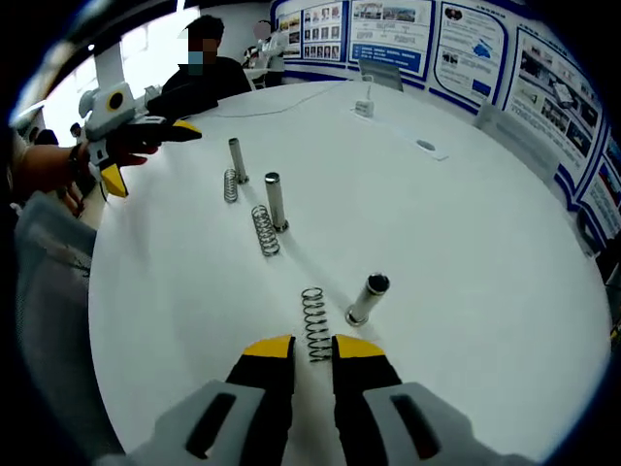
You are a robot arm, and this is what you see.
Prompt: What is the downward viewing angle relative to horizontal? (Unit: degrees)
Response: 50°

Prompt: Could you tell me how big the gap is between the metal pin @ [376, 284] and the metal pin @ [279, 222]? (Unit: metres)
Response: 0.09 m

